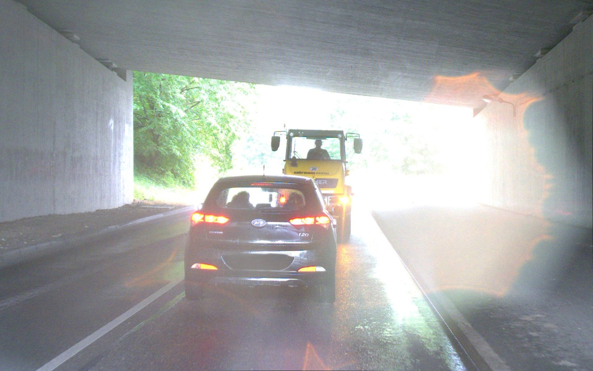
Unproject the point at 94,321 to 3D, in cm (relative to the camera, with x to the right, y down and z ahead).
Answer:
(-202, 140, 1069)

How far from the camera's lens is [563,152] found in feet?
98.5

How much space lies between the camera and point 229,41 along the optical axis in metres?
33.0

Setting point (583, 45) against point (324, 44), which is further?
point (324, 44)

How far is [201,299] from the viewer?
11186 mm

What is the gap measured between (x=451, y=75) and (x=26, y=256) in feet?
78.5

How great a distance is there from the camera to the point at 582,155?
27456mm

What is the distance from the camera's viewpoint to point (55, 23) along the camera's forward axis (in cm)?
2855

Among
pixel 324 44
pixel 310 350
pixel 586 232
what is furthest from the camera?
pixel 324 44

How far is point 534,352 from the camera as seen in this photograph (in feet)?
27.5

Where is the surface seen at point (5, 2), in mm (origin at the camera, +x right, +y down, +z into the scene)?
(-6650, -4094, 24308)

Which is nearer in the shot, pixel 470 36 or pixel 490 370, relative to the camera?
pixel 490 370

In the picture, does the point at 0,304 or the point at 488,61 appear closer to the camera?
the point at 0,304

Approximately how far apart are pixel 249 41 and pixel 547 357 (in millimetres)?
25663

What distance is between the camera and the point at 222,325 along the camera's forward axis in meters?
11.1

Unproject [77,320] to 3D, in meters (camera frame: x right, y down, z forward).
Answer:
(-2.20, 1.39, 10.71)

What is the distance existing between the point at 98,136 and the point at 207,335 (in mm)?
23268

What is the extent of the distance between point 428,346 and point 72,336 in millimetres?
3232

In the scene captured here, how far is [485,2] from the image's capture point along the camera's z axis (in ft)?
86.4

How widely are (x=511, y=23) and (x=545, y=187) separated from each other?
6158 mm

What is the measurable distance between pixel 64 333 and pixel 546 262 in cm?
918

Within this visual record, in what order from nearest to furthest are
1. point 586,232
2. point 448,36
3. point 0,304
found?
point 0,304 < point 586,232 < point 448,36

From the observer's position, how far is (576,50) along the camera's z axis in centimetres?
2813
